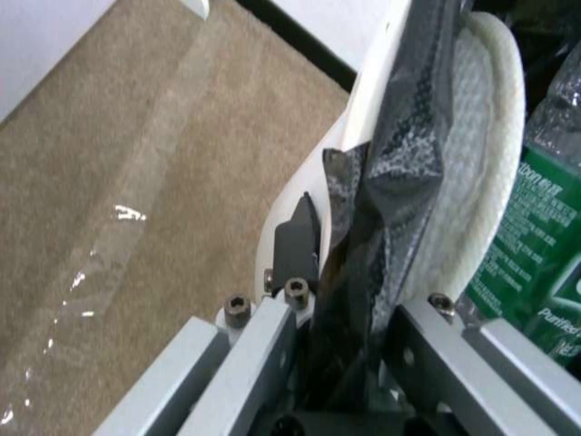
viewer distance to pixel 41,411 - 33 cm
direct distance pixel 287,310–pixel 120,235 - 42 cm
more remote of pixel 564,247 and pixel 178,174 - Pixel 178,174
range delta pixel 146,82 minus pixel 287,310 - 45 cm
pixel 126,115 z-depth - 49 cm
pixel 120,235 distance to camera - 43 cm
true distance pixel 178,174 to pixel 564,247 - 49 cm
